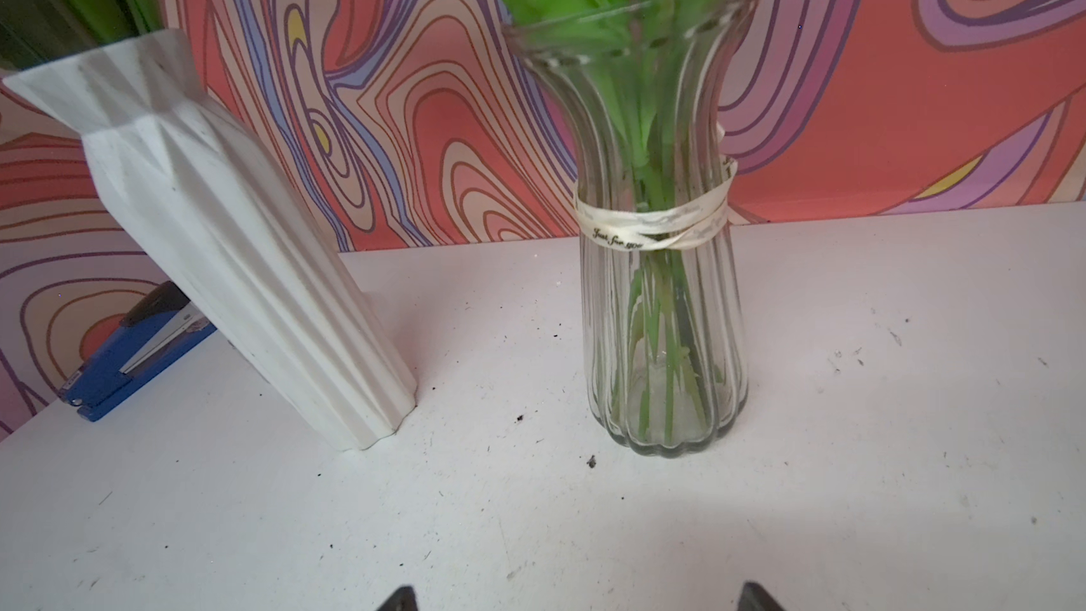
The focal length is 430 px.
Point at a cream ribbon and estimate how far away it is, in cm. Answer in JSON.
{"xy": [680, 220], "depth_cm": 18.0}
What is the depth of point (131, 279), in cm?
58.4
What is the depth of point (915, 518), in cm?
21.8
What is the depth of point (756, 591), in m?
0.089
